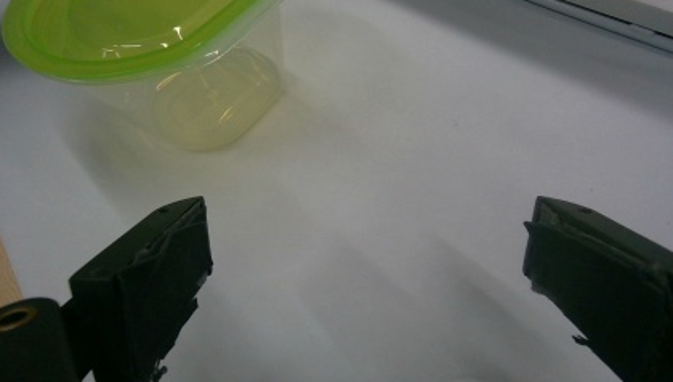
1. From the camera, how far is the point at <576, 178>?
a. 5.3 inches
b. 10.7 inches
a
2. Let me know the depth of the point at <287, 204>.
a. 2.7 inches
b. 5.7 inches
b
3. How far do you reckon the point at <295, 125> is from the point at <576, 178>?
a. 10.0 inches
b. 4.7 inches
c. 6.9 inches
b
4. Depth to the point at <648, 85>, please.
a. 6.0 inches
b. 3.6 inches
a
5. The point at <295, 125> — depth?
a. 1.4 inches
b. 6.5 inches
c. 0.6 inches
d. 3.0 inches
b
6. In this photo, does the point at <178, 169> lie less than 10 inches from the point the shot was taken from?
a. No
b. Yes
b
